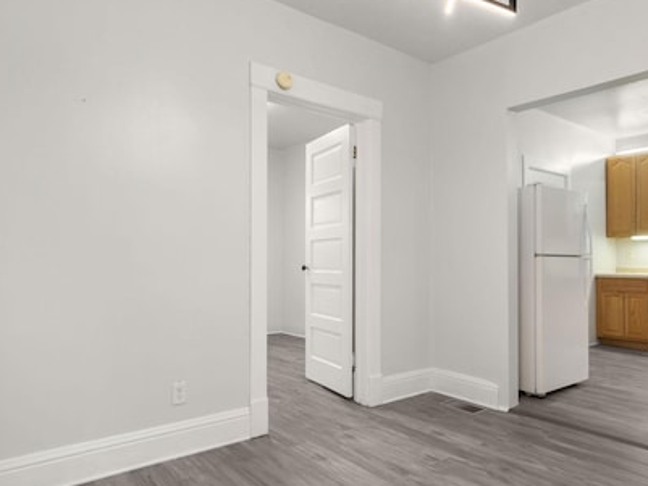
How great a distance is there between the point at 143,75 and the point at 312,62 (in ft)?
3.75

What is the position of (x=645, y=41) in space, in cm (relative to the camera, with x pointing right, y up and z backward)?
(189, 119, -269)

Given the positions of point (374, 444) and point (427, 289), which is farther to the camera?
point (427, 289)

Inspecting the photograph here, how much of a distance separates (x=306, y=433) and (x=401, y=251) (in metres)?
1.57

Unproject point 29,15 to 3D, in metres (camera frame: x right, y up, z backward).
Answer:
(-1.36, 1.07, -2.59)

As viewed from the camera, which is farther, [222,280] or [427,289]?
[427,289]

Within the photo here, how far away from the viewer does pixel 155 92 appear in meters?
2.89

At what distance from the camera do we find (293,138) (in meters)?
7.22

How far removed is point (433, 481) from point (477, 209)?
207 centimetres

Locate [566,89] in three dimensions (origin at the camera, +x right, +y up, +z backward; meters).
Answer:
(1.62, 1.02, -3.12)

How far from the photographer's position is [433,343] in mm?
4039

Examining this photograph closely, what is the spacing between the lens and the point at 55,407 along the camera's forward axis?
2.57 metres

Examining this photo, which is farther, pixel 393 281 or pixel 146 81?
pixel 393 281

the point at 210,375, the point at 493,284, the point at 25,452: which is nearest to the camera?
the point at 25,452

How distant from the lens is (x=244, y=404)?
3.11 metres

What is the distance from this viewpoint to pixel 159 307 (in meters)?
2.86

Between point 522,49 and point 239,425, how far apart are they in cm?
318

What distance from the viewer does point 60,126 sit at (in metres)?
2.63

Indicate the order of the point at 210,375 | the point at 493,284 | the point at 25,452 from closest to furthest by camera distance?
the point at 25,452, the point at 210,375, the point at 493,284

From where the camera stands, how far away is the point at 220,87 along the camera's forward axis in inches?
122

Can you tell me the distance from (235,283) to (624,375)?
3.75 metres

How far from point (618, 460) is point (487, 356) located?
122 centimetres

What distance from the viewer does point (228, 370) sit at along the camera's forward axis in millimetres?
3068
